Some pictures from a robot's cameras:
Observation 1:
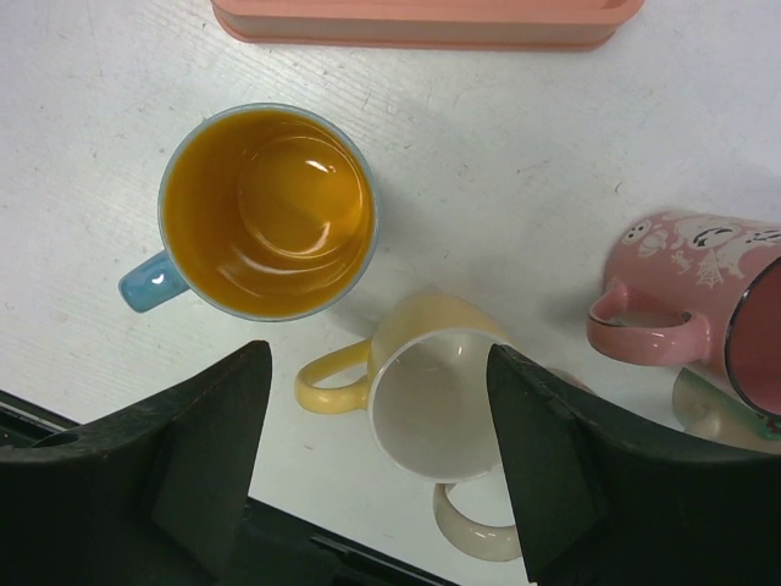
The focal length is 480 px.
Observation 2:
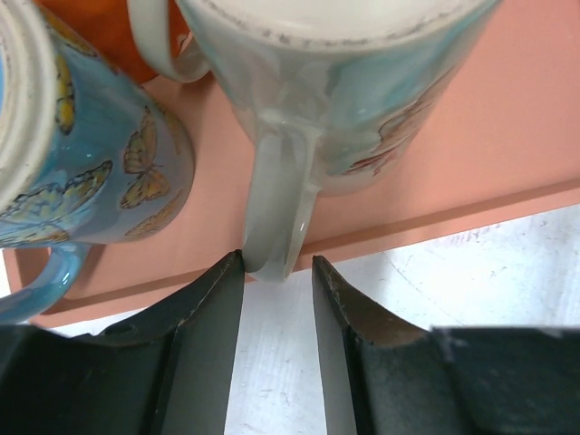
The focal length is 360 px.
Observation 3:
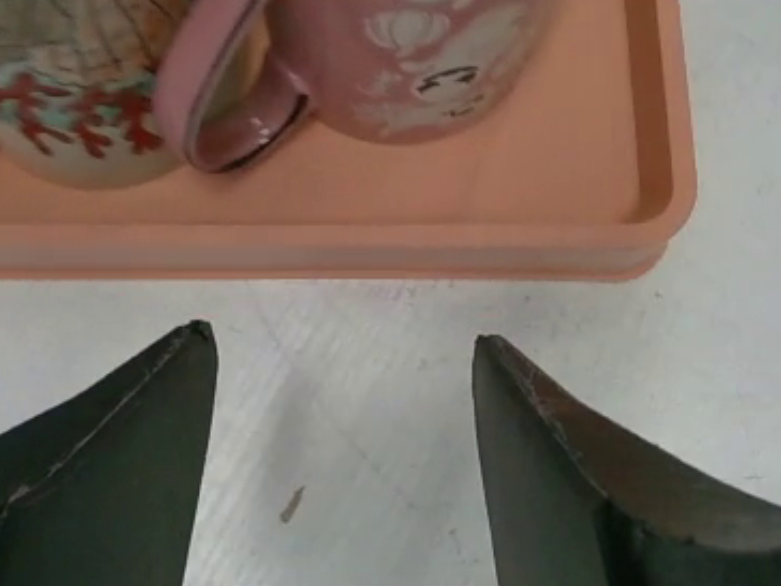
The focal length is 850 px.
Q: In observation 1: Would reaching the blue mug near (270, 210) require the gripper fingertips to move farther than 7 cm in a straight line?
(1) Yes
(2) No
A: (1) Yes
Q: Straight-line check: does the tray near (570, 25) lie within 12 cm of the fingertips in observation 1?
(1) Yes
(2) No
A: (2) No
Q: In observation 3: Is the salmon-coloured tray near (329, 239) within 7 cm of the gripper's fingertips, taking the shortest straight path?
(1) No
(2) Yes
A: (1) No
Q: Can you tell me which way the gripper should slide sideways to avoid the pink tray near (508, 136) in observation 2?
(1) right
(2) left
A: (2) left
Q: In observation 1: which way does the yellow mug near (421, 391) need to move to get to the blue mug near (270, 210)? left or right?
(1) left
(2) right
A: (1) left
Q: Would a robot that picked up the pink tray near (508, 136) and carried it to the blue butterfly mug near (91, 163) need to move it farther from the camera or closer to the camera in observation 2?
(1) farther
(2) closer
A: (2) closer
